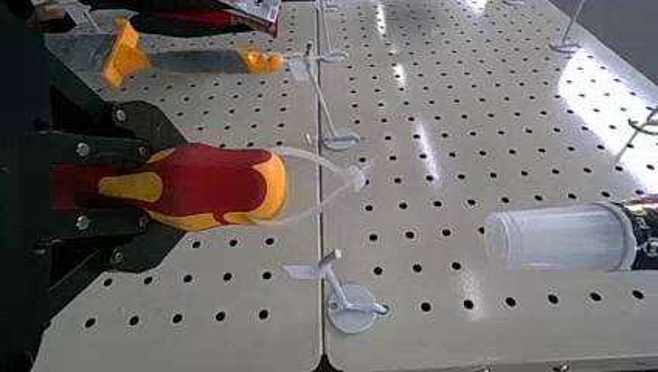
From this vantage point, how far off is pixel <613, 242>? Use centimeters. That's 14 centimeters.
Is pixel <438, 299> set back farther from the camera than pixel <543, 141>? no
Pixel <429, 213> — depth? Use centimeters. It's roughly 28 centimeters from the lens.
